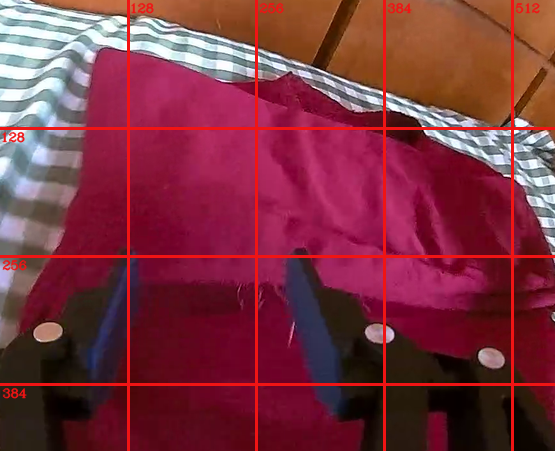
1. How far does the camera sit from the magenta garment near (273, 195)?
The magenta garment near (273, 195) sits about 21.3 cm away.
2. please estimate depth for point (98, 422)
It's 13.3 cm away.
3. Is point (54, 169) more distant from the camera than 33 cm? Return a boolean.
false
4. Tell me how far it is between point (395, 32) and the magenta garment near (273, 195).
About 36.6 cm.
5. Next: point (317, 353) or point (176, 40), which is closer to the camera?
Point (317, 353).
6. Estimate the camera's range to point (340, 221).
About 22.3 cm.
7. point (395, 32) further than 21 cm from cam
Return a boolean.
true
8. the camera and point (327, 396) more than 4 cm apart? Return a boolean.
true
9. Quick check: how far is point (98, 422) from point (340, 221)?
Close to 16.1 cm.
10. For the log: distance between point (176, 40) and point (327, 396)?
About 34.3 cm.
